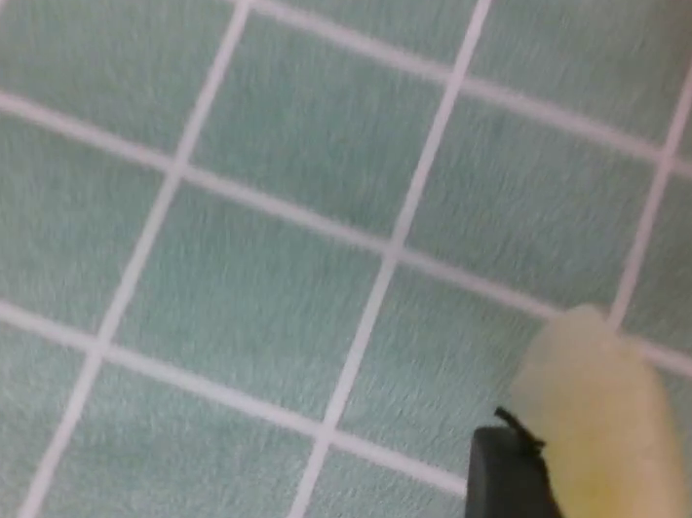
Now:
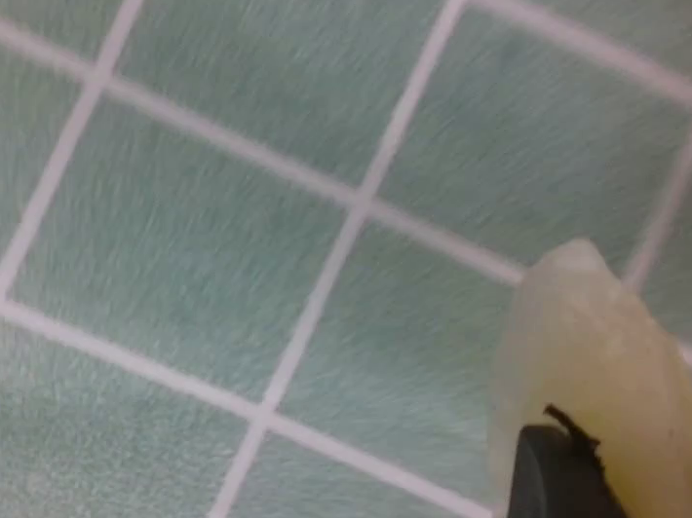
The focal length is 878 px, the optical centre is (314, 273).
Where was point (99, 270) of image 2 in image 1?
[183, 317]
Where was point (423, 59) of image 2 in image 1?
[431, 138]
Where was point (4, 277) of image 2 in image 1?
[108, 327]
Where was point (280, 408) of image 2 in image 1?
[339, 425]
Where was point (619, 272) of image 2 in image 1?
[609, 296]
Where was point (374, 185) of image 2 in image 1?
[402, 237]
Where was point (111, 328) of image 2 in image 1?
[195, 365]
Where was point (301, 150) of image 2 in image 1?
[341, 213]
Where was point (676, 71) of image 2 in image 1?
[633, 135]
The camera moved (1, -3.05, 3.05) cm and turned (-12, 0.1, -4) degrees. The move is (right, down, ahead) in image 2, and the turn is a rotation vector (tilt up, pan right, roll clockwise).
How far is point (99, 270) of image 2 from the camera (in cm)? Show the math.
Match in image 1: (183, 317)
Lens distortion: small
Without the rotation = (183, 317) rotated by (12, -0.1, 4) degrees = (183, 123)
Disparity in y = 123 - 270 = -147 px
Pixels from centre = 123 - 273 = -150 px
Depth = (focal length × move down - pixels from centre × move ahead) / disparity = (878 × (-3.05) - (-150) × 3.05) / (-147) = (-2677.9 - (-457.5)) / (-147) = -2220.4 / (-147) = 15.1 cm
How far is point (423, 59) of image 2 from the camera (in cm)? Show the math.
Match in image 1: (431, 138)
Lens distortion: small
Without the rotation = (431, 138) rotated by (12, -0.1, 4) degrees = (452, -50)
Disparity in y = -50 - 59 = -109 px
Pixels from centre = -50 - 273 = -323 px
Depth = (focal length × move down - pixels from centre × move ahead) / disparity = (878 × (-3.05) - (-323) × 3.05) / (-109) = (-2677.9 - (-985.15)) / (-109) = -1692.75 / (-109) = 15.5 cm
